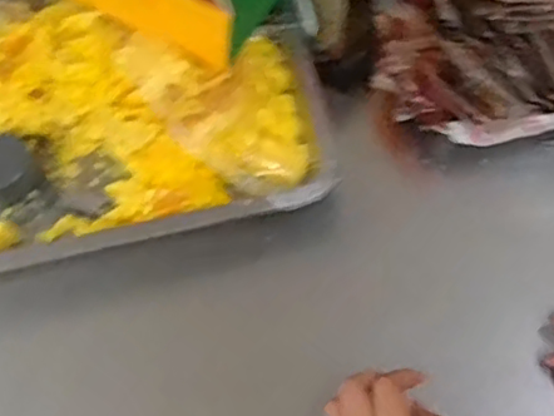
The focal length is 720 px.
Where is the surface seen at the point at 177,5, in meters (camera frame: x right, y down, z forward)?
(-0.073, -0.153, 0.591)

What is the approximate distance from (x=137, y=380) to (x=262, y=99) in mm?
251

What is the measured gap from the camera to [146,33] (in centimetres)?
62.4

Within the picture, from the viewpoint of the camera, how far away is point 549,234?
566 mm

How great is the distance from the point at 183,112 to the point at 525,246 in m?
0.293

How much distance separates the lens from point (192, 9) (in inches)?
23.06

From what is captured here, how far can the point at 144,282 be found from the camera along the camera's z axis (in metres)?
0.614

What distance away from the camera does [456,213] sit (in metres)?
0.586

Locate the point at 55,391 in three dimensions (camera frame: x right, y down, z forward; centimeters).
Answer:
(-17.3, 14.7, 58.6)

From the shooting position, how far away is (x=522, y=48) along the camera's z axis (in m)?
0.572

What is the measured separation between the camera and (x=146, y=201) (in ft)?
1.832

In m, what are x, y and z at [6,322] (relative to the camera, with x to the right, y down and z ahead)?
(-0.210, 0.093, 0.595)

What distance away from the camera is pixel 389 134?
0.622m

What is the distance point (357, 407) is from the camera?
1.470ft

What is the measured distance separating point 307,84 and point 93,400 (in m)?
0.307

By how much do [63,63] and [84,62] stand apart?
0.054 feet
